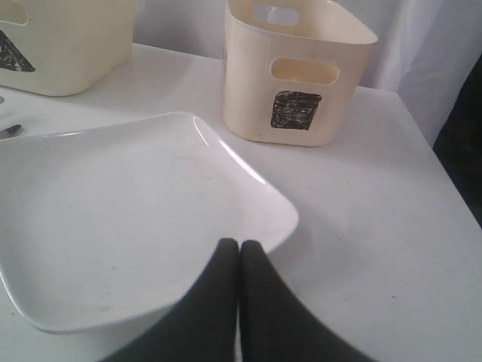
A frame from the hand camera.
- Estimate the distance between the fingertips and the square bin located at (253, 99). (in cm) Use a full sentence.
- The gap from the gripper tips to the square bin located at (253, 99) is around 34.4 cm.
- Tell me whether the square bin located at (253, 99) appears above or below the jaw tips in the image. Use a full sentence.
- The square bin located at (253, 99) appears above the jaw tips in the image.
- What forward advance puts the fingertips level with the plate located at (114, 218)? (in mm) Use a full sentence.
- The plate located at (114, 218) lies ahead of the gripper tips, along the gripper axis, by 212 mm.
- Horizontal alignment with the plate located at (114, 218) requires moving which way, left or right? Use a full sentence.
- Aligning the TCP with the plate located at (114, 218) requires a shift to the left.
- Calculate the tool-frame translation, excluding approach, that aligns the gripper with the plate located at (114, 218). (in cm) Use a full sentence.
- The in-plane displacement from the gripper axis to the plate located at (114, 218) amounts to 11.6 cm to the left and 9.9 cm down.
